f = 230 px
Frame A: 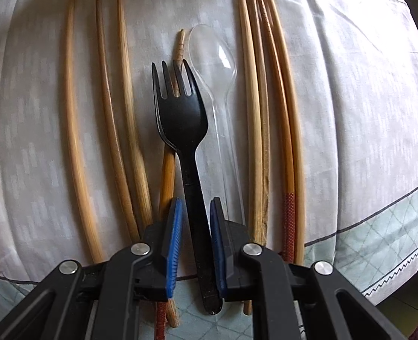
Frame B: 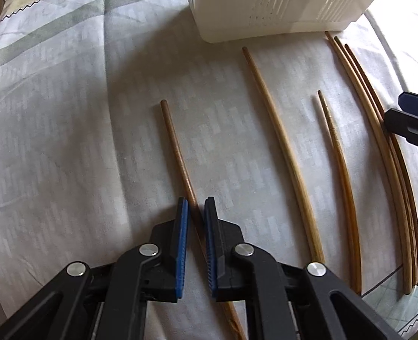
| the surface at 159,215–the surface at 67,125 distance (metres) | 0.087 |
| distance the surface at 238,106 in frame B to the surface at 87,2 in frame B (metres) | 0.165 |
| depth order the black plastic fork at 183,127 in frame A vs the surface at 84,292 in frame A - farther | black plastic fork at 183,127 in frame A |
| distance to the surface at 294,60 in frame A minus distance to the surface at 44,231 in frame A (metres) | 0.021 |
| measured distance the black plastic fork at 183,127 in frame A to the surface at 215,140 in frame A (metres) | 0.025 |
